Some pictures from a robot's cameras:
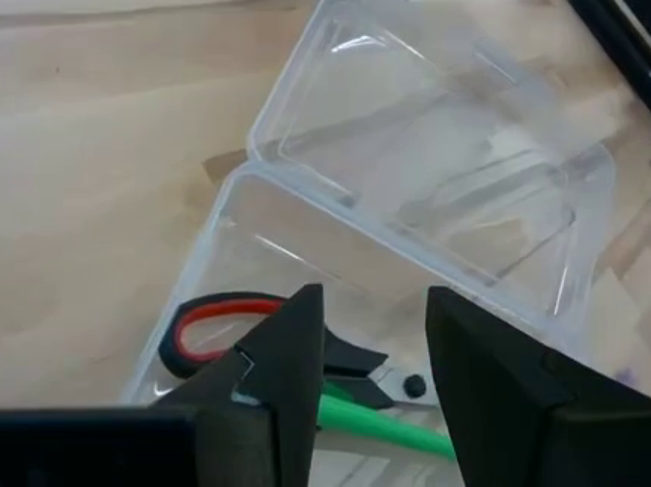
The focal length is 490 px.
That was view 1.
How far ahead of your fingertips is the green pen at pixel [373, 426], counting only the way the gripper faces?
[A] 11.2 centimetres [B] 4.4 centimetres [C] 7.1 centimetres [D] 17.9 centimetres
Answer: C
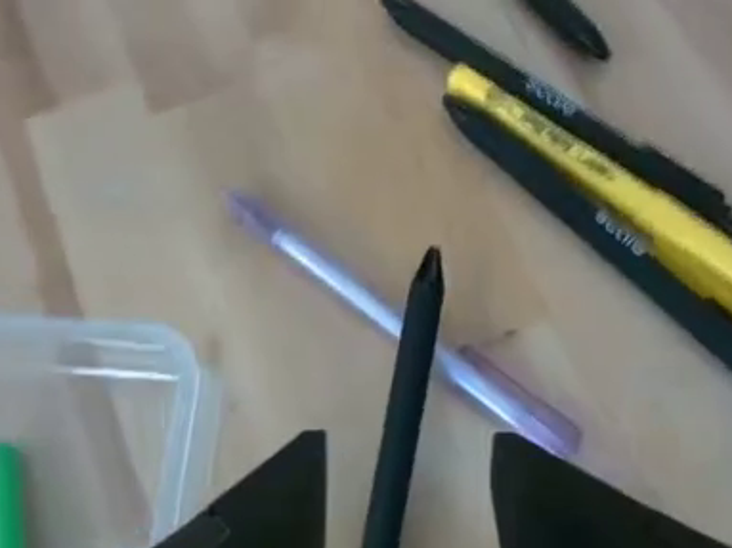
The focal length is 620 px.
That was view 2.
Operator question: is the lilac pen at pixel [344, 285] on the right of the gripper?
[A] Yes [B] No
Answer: B
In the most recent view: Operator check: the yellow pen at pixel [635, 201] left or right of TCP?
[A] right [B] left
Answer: A
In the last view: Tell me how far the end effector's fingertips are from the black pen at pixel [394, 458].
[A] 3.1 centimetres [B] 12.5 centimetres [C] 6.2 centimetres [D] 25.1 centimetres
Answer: C
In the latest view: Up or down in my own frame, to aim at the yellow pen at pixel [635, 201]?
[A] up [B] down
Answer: A
